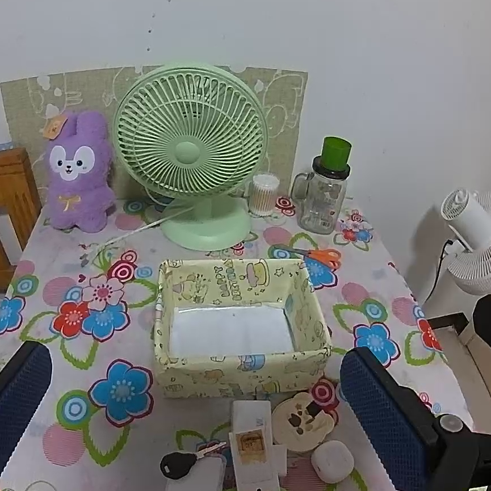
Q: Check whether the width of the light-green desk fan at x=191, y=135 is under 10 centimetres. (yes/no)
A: No
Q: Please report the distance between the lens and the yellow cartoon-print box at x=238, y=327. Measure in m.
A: 0.490 metres
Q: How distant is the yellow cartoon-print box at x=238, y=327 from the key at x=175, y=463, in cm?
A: 22.3 centimetres
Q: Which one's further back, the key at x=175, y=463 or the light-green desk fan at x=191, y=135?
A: The light-green desk fan
